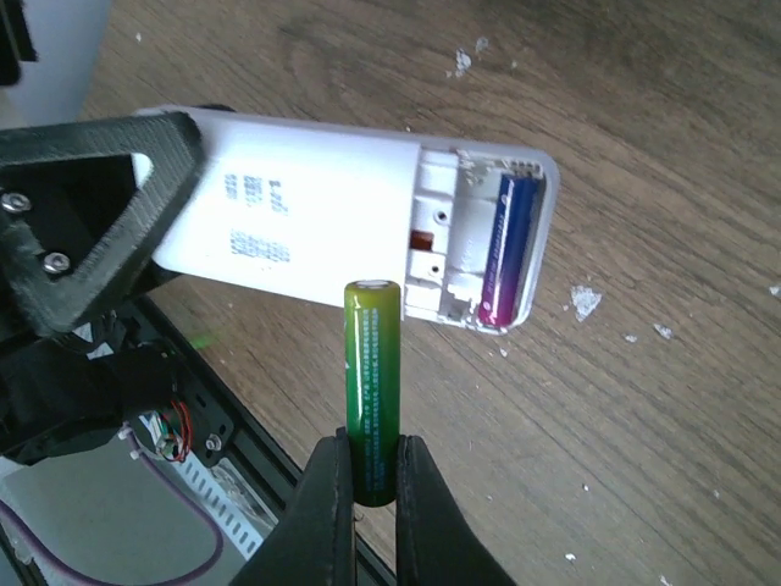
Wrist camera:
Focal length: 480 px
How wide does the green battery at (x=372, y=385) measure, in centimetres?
Close to 1.0 centimetres.

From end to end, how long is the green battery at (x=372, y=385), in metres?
I make the green battery at (x=372, y=385) about 0.044 metres.

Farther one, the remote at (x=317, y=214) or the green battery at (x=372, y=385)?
The remote lies farther out.

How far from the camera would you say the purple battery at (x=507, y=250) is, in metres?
Maybe 0.126 metres.

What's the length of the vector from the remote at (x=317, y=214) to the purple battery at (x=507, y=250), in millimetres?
Best guess: 53 millimetres.

